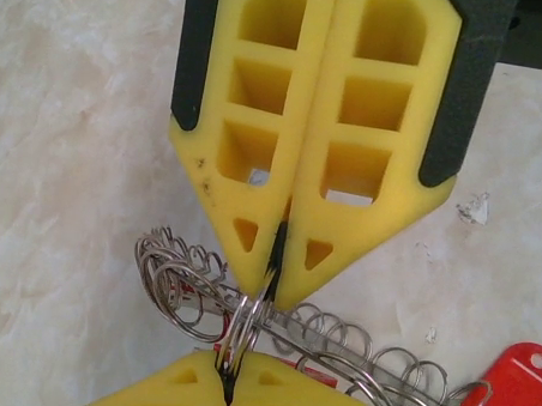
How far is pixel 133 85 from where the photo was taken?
0.339 meters

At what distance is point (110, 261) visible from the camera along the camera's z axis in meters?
0.281

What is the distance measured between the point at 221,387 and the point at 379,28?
0.216ft

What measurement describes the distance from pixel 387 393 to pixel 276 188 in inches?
6.24

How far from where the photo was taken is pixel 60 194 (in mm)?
316

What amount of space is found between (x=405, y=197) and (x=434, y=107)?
0.59 inches

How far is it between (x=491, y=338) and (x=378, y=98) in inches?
6.49

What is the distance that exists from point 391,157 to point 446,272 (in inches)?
6.39

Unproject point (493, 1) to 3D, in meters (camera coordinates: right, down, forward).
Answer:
(0.033, -0.030, 0.073)

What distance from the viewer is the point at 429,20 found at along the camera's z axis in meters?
0.075

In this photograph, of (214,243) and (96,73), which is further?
(96,73)

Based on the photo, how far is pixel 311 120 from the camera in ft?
0.267

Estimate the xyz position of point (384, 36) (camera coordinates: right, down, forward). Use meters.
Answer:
(0.020, -0.029, 0.084)

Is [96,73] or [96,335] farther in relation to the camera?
[96,73]

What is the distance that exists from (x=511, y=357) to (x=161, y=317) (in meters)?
0.168

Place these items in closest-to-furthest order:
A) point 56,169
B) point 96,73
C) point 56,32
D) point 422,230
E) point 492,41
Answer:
1. point 492,41
2. point 422,230
3. point 56,169
4. point 96,73
5. point 56,32

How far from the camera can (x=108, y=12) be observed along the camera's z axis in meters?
0.384

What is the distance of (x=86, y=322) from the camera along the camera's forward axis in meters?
0.268

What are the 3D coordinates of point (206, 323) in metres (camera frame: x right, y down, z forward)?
(-0.034, 0.063, 0.244)

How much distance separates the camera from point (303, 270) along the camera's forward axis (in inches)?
3.37

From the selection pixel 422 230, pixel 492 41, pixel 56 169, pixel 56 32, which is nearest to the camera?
pixel 492 41

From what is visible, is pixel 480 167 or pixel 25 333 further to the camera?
pixel 25 333

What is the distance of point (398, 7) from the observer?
78 mm
